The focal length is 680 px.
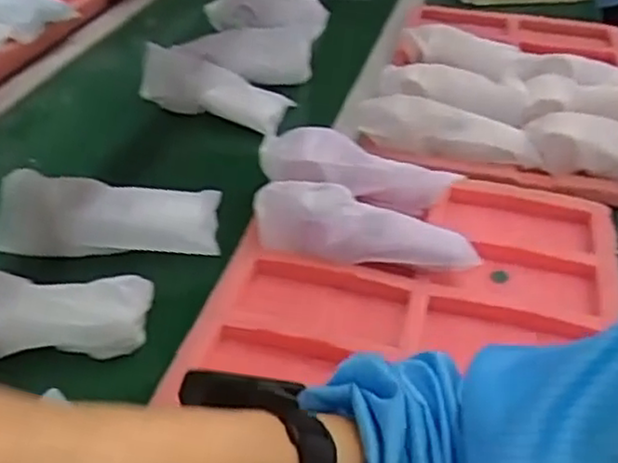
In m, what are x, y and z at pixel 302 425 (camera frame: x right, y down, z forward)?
(-0.003, 0.095, 0.333)

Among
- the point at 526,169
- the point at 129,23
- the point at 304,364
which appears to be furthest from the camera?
the point at 129,23

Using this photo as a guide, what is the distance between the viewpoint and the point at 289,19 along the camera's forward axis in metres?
1.051

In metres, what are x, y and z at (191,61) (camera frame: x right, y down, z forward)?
(-0.148, -0.214, 0.852)

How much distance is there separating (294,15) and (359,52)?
16.18 inches

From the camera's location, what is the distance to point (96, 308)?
53.1cm

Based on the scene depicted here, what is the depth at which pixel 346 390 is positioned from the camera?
36.4cm

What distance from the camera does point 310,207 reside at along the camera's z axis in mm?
592

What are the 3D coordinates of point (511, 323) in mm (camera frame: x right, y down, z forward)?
(168, 76, 562)

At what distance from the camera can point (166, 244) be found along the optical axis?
632mm

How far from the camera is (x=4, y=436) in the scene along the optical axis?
24.6cm

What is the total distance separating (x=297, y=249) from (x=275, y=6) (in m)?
0.565

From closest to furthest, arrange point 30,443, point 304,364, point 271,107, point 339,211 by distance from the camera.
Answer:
point 30,443, point 304,364, point 339,211, point 271,107

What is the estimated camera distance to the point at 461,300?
0.571 meters

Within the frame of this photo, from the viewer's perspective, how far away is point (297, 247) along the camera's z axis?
59.9cm

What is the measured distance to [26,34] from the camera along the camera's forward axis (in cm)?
92.3

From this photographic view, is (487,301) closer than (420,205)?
Yes

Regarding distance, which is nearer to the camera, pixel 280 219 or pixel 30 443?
pixel 30 443

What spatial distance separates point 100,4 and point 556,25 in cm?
71.7

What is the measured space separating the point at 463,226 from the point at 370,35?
2.802ft

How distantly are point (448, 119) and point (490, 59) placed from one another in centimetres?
15.3

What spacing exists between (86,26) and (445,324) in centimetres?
72.7

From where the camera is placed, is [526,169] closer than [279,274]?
No
